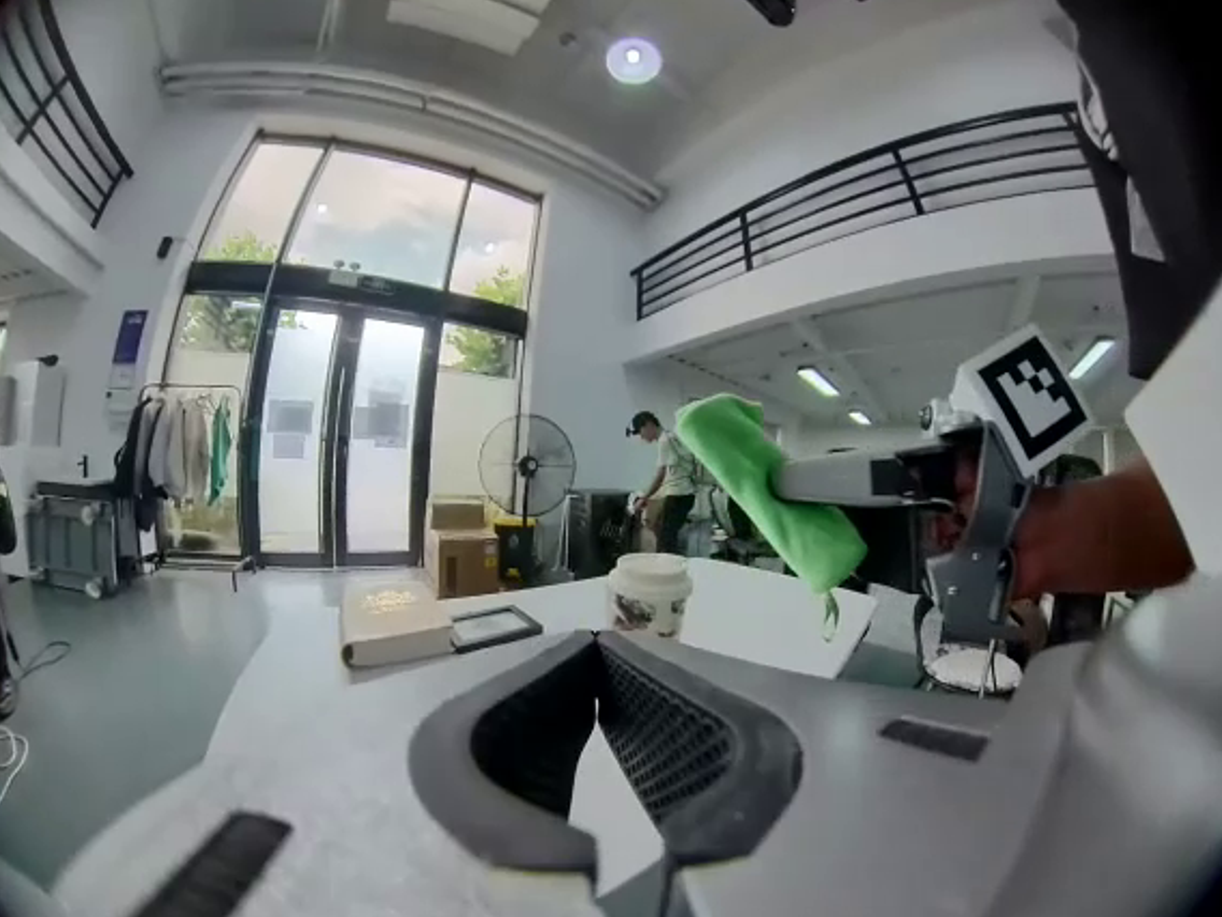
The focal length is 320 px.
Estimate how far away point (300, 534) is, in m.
2.293
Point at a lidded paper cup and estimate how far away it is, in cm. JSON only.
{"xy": [648, 593], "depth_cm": 30.0}
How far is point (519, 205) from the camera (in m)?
3.281
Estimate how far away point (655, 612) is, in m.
0.301
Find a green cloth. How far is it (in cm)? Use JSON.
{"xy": [769, 491], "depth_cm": 18.8}
